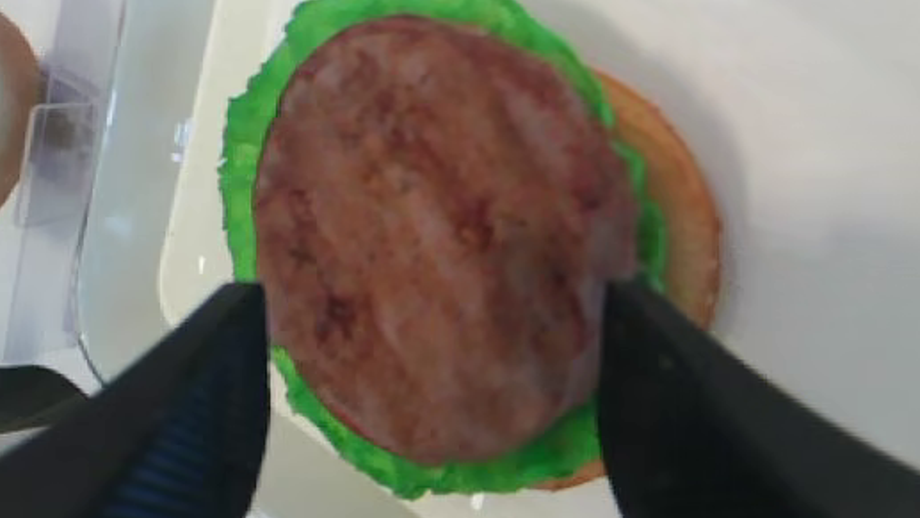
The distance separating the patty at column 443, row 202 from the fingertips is 0.04 meters.
